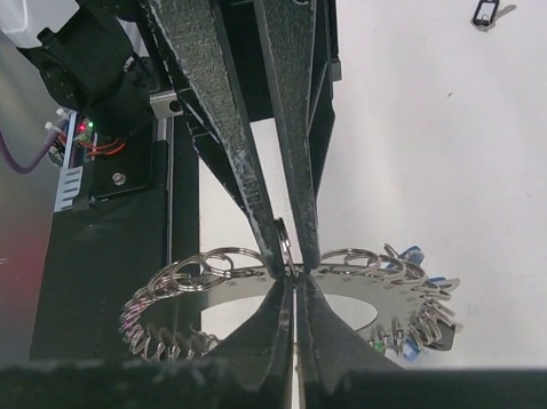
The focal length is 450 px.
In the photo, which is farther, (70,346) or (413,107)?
(413,107)

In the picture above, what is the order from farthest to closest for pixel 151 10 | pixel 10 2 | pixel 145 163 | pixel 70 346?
pixel 145 163 → pixel 70 346 → pixel 10 2 → pixel 151 10

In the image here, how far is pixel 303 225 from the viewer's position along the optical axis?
13.7 cm

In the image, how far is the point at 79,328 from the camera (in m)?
0.414

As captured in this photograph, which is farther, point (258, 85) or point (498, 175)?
point (498, 175)

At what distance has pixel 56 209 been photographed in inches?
19.47

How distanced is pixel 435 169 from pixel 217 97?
1.084 ft

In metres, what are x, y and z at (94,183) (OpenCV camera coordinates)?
(-0.192, -0.022, 0.492)

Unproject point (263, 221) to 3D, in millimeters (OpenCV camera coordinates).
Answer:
(-3, 5, 135)

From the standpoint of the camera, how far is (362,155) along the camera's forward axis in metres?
0.441

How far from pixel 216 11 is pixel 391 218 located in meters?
0.301

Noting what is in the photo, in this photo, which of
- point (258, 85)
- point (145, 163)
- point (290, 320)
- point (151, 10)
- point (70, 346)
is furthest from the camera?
point (145, 163)

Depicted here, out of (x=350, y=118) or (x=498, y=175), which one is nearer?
(x=498, y=175)

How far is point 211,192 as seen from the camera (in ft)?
1.521

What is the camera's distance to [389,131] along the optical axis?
1.469 ft

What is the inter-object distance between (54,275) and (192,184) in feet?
0.538

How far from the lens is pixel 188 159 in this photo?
19.47 inches

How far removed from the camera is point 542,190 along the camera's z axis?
14.87 inches

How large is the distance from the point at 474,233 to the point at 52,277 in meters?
0.403

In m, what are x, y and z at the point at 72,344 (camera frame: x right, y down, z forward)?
(-0.183, 0.128, 0.407)

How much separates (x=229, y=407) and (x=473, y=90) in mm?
479

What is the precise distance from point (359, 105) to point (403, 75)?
59 millimetres

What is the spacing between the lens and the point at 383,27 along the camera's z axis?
1.721 feet
